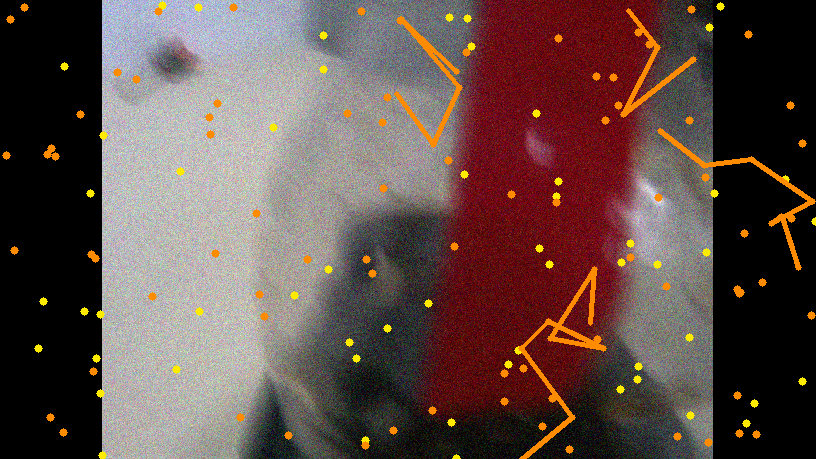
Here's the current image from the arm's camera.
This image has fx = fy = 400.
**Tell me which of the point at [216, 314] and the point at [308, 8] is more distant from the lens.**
The point at [308, 8].

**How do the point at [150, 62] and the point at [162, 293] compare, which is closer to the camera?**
The point at [162, 293].

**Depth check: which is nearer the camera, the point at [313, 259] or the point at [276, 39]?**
The point at [313, 259].

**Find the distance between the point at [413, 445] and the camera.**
Approx. 6.1 cm.

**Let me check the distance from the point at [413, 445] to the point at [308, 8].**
Approx. 93.1 cm.

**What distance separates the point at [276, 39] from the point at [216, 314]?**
Approx. 68.3 cm.

